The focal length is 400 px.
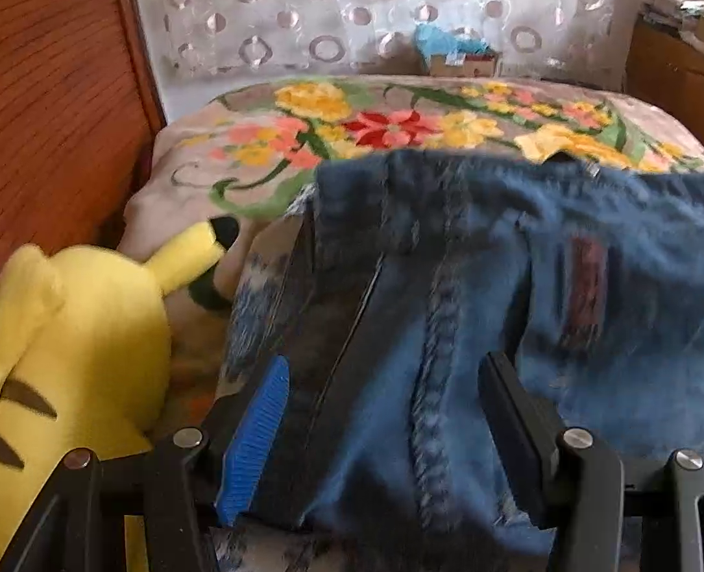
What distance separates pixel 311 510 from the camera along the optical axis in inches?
5.06

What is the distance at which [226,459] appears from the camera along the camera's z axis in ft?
0.235

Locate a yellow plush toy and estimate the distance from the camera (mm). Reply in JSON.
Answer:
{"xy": [62, 384], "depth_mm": 266}

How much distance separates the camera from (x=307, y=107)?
895 millimetres

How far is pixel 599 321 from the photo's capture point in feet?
0.493

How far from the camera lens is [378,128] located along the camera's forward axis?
845 mm

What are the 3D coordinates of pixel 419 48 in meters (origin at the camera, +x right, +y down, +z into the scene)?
(0.276, -1.019, 1.491)

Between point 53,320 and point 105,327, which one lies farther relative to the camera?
point 105,327

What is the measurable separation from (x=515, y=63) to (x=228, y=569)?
1985 millimetres

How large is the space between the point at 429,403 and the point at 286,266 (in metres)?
0.127

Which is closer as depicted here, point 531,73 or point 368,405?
point 368,405

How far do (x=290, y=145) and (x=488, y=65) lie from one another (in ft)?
3.595

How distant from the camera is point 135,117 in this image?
76.6cm

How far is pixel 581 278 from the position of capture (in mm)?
154

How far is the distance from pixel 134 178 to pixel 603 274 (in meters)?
0.901

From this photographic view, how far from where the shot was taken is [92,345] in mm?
304

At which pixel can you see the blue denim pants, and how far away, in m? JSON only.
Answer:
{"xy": [587, 294], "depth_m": 0.152}

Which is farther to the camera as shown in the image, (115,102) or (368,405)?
(115,102)

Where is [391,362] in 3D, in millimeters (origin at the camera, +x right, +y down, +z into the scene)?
(14, 28, 141)
